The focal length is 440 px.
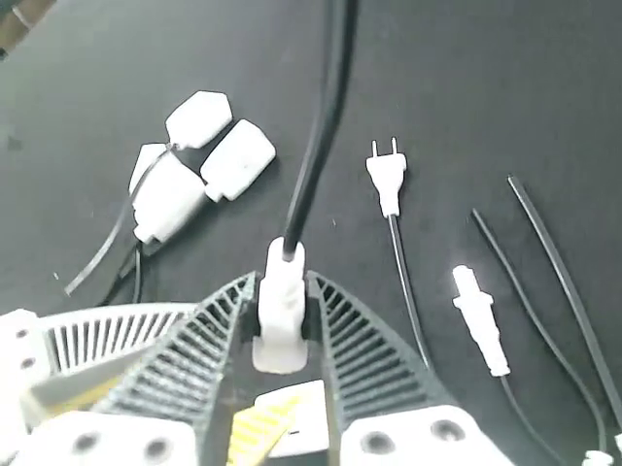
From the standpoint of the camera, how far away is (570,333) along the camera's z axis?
20.6cm

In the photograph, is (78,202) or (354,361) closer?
(354,361)

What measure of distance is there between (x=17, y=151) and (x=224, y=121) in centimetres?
23.1

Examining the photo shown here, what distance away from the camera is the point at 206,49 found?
41.4cm

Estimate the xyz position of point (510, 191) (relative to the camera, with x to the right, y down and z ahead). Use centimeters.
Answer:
(11.5, -2.0, 24.9)

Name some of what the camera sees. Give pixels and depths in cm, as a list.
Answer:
- white two-prong plug [280,325]: 11.9 cm
- white outlet socket [293,409]: 13.3 cm

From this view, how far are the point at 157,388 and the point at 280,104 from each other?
289 mm

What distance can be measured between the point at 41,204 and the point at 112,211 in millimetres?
82

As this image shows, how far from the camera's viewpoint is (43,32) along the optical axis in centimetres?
54.4

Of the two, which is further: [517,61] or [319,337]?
[517,61]

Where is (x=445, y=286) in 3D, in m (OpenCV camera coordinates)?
(0.074, 0.032, 0.234)

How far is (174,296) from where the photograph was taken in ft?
0.944

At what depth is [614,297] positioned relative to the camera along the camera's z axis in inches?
8.14

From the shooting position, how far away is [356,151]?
11.72 inches

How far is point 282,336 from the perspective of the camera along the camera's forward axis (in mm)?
120

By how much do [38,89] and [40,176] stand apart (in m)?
0.138

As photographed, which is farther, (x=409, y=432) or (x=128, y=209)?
(x=128, y=209)

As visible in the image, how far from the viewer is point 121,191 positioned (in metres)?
0.353
